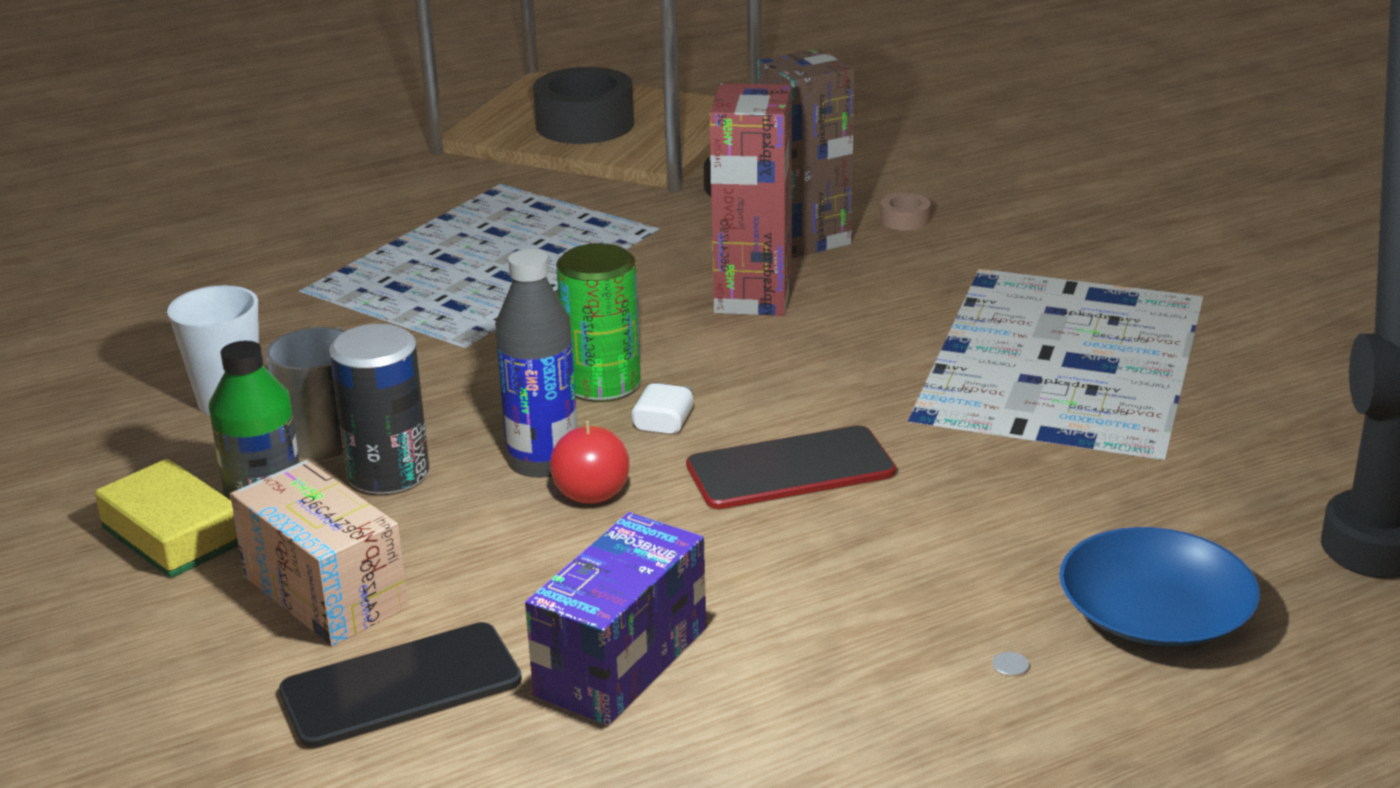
which nearer the cup at [210, 331] vs the box at [320, 551]: the box
estimated depth of the phone at [398, 684]: 1.28 m
the spot at [966, 360] depth estimate: 1.66 m
farther from lens, the spot at [341, 509] or the spot at [404, 177]: the spot at [404, 177]
